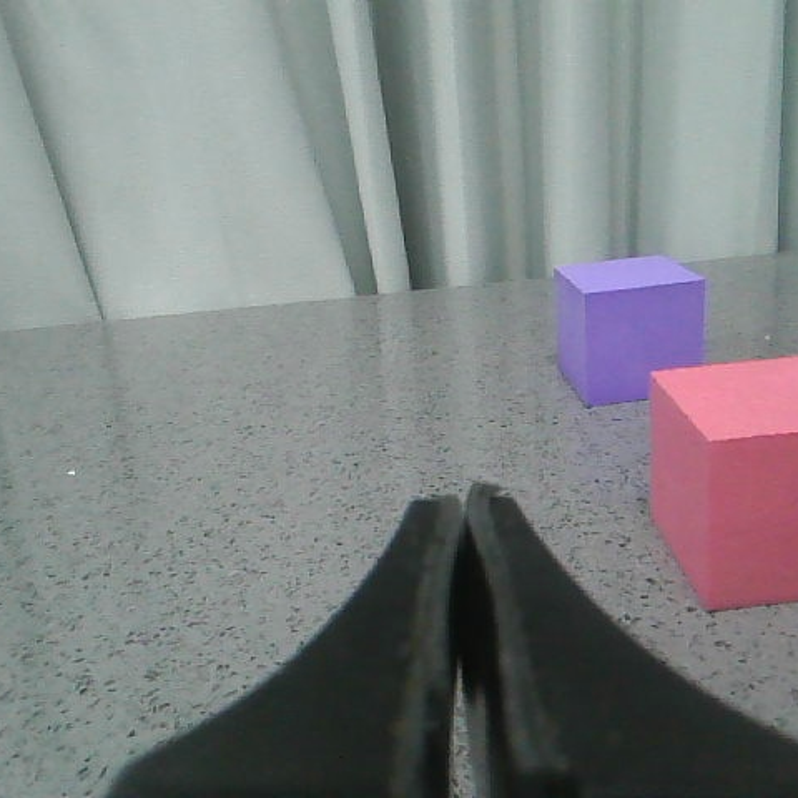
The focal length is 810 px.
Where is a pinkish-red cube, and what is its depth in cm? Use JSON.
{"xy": [778, 458], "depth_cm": 23.8}
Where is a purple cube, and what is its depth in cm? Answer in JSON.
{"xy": [630, 315], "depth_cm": 39.6}
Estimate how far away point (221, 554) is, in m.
0.309
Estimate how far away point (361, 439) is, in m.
0.395
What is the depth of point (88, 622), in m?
0.275
